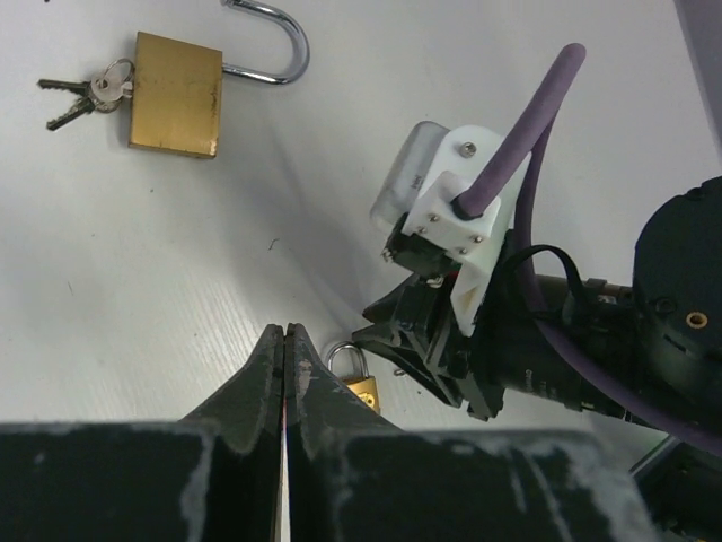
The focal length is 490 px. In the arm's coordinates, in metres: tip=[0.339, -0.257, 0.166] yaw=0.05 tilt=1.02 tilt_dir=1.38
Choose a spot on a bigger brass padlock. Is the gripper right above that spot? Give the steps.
Bigger brass padlock: pixel (173, 92)
Where the gripper would land: (195, 327)
Error right in the image ≈ -0.018 m
Error up in the image ≈ 0.135 m
Image right, in the arm's axes = (cos(yaw), sin(yaw)) = (cos(0.05), sin(0.05)) = (0.999, 0.050)
Image up, in the arm's axes = (-sin(yaw), cos(yaw)) = (-0.050, 0.999)
Move = error right × image right + error up × image up = -0.018 × (0.999, 0.050) + 0.135 × (-0.050, 0.999) = (-0.025, 0.134) m
Goal = tip + move = (0.339, -0.257) + (-0.025, 0.134) = (0.314, -0.123) m
Length of the move = √((-0.025)² + 0.134²) = 0.136 m
Lined up (within 0.02 m)? 0.136 ≥ 0.02, so no
